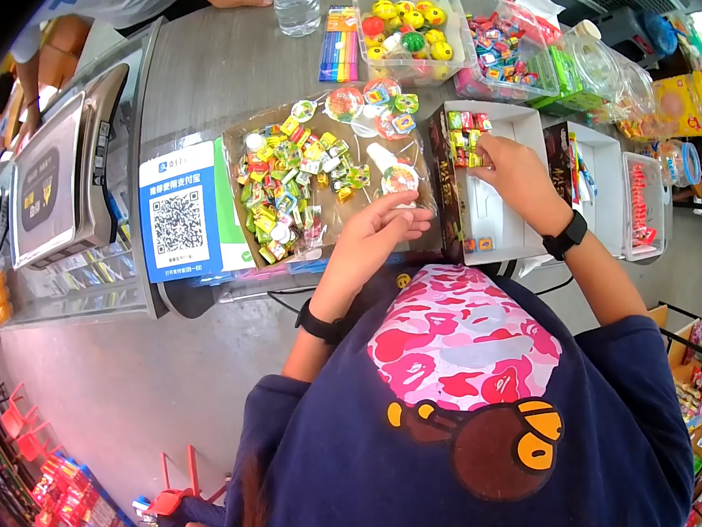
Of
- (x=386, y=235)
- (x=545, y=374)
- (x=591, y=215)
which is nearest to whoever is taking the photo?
(x=545, y=374)

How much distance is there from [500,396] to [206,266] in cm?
41.2

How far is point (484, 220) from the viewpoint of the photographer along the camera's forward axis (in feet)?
1.317

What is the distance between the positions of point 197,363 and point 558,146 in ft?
5.314

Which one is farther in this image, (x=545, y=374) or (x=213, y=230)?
(x=213, y=230)

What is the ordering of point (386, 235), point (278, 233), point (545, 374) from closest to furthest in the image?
point (545, 374) → point (386, 235) → point (278, 233)

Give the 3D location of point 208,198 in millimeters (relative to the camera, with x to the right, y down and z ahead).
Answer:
(-212, -99, 386)

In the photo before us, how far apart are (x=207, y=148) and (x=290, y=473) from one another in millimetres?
419

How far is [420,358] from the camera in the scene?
0.658 ft

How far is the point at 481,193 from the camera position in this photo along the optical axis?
0.394 meters

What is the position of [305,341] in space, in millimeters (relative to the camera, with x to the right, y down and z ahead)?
(-51, 85, 311)

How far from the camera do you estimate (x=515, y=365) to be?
173 mm

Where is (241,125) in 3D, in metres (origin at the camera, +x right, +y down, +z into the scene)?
(-0.146, -0.182, 0.331)

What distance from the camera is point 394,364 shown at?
0.199m

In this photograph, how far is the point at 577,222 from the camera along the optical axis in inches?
9.86

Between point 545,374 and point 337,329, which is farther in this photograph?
point 337,329

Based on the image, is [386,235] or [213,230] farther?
[213,230]

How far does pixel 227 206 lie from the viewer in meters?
0.389

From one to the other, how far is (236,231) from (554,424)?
42.4 centimetres

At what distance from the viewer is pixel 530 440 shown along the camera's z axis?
4.79 inches

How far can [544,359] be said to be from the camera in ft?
0.550

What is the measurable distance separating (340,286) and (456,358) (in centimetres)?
13.5

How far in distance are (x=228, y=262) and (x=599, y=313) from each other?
20.14 inches
